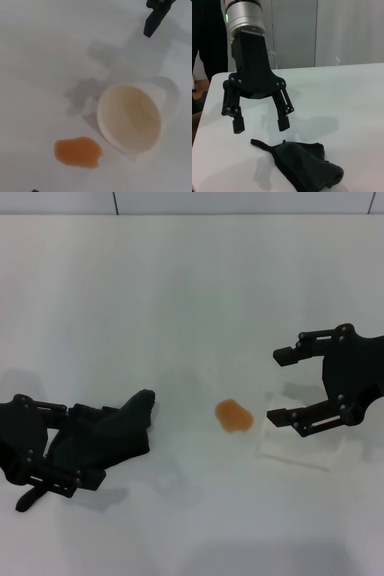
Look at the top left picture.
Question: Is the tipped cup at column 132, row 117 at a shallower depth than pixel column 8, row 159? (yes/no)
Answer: no

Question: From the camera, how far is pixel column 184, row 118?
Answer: approx. 445 millimeters

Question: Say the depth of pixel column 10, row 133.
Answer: approx. 340 millimeters

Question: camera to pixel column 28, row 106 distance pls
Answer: approx. 374 millimeters

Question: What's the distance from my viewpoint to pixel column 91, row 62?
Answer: approx. 473 millimeters

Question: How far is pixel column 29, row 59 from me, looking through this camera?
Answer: approx. 435 millimeters

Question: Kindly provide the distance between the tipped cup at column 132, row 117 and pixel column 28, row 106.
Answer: approx. 118 millimeters

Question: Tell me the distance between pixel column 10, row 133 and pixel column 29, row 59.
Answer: approx. 123 millimeters

